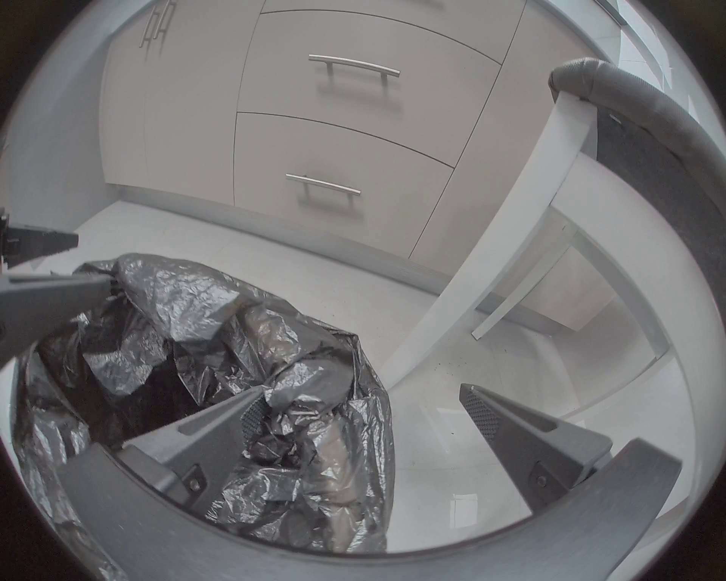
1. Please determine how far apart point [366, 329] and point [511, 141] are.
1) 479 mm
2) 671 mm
1)
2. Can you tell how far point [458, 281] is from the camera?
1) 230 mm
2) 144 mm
2)
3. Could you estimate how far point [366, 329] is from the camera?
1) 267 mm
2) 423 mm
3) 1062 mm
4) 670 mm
2)
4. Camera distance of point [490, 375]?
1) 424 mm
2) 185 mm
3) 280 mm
1)
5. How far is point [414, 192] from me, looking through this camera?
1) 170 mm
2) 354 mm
2)
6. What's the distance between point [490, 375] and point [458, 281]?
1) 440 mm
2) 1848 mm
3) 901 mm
1)
